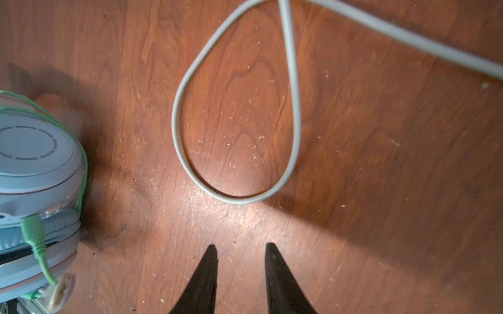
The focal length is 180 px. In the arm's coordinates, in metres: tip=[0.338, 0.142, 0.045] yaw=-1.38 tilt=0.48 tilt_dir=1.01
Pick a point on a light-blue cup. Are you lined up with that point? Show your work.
Light-blue cup: at (35, 152)
Where the gripper would land: (257, 219)
Gap right in the picture ≈ -0.167 m
Gap up in the picture ≈ 0.043 m
Picture right, in the arm's axes = (cos(yaw), sin(yaw)) = (cos(-1.38), sin(-1.38)) = (0.190, -0.982)
Picture up, in the arm's axes = (-sin(yaw), cos(yaw)) = (0.982, 0.190)
Move = gap right × picture right + gap up × picture up = -0.167 × (0.190, -0.982) + 0.043 × (0.982, 0.190) = (0.010, 0.172) m
Goal = tip + move = (0.338, 0.142) + (0.010, 0.172) = (0.348, 0.314) m
Distance to move = √(0.010² + 0.172²) = 0.172 m
Lined up (within 0.02 m)? 0.172 ≥ 0.02, so no
